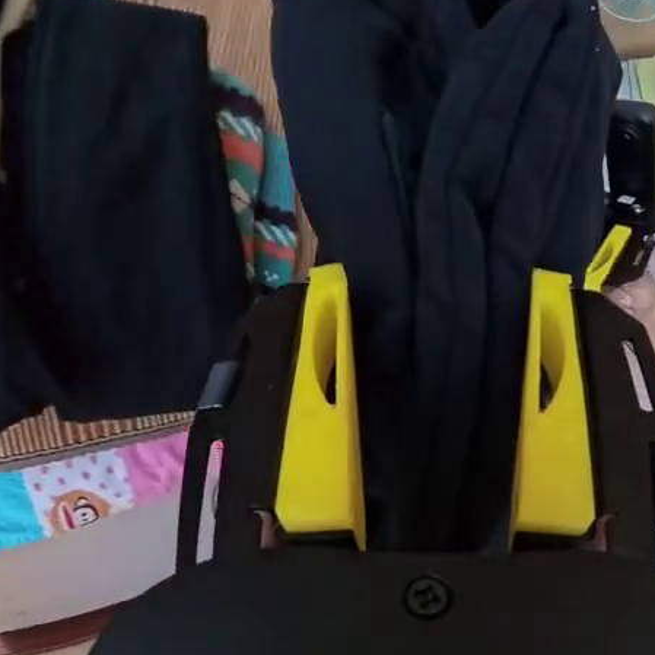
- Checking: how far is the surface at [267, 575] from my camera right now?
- Around 2.2 inches.
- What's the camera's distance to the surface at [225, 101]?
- Around 13.8 inches.
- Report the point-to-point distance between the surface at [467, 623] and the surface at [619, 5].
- It's about 67.6 inches.
